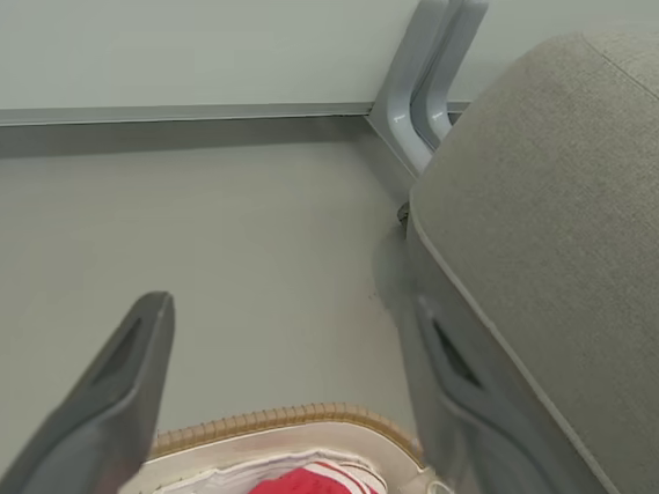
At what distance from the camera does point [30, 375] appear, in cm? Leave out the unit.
47.5

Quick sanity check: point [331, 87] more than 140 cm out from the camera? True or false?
False

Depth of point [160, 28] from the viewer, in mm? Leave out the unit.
625

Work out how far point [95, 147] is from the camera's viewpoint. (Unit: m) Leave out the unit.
0.716

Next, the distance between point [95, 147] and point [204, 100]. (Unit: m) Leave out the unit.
0.153

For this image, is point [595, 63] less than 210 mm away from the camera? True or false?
False

